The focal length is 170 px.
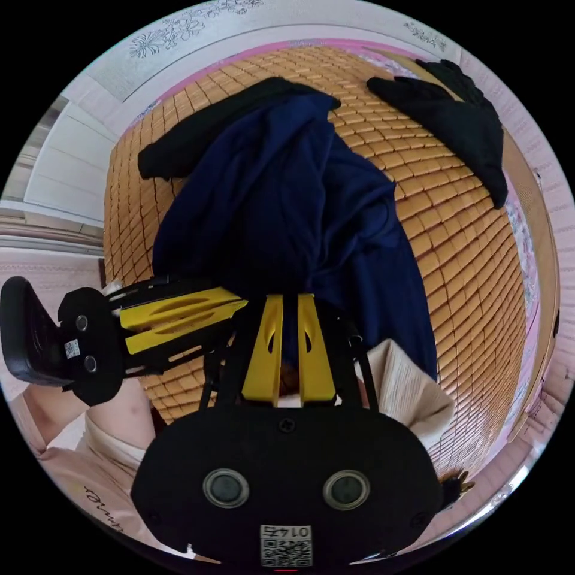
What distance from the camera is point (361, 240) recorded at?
13.4 cm
